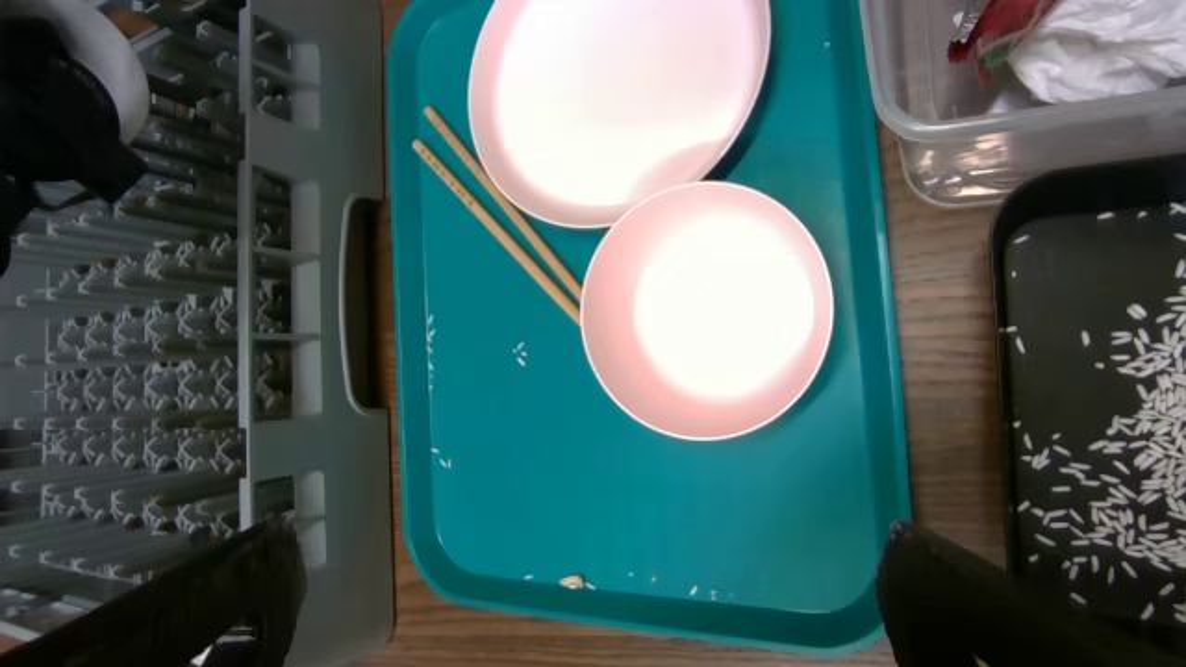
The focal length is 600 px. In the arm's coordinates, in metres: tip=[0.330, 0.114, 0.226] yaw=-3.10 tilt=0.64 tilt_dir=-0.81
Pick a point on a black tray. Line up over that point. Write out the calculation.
Black tray: pixel (1038, 243)
Going straight down, the gripper lands at: (793, 418)
Gap right in the picture ≈ 0.103 m
Gap up in the picture ≈ 0.081 m
Picture right, in the arm's axes = (cos(yaw), sin(yaw)) = (cos(-3.10), sin(-3.10)) = (-0.999, -0.042)
Picture up, in the arm's axes = (-sin(yaw), cos(yaw)) = (0.042, -0.999)
Move = gap right · picture right + gap up · picture up = 0.103 · (-0.999, -0.042) + 0.081 · (0.042, -0.999) = (-0.099, -0.085) m
Goal = tip + move = (0.330, 0.114) + (-0.099, -0.085) = (0.231, 0.029) m
Distance to move = √((-0.099)² + (-0.085)²) = 0.130 m
Lined up to begin with (within 0.02 m)? 0.130 ≥ 0.02, so no
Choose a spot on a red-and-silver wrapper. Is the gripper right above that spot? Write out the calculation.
Red-and-silver wrapper: pixel (983, 28)
Going straight down, the gripper lands at: (793, 418)
Gap right in the picture ≈ 0.076 m
Gap up in the picture ≈ 0.148 m
Picture right, in the arm's axes = (cos(yaw), sin(yaw)) = (cos(-3.10), sin(-3.10)) = (-0.999, -0.042)
Picture up, in the arm's axes = (-sin(yaw), cos(yaw)) = (0.042, -0.999)
Move = gap right · picture right + gap up · picture up = 0.076 · (-0.999, -0.042) + 0.148 · (0.042, -0.999) = (-0.070, -0.151) m
Goal = tip + move = (0.330, 0.114) + (-0.070, -0.151) = (0.260, -0.037) m
Distance to move = √((-0.070)² + (-0.151)²) = 0.166 m
Lined up (within 0.02 m)? 0.166 ≥ 0.02, so no
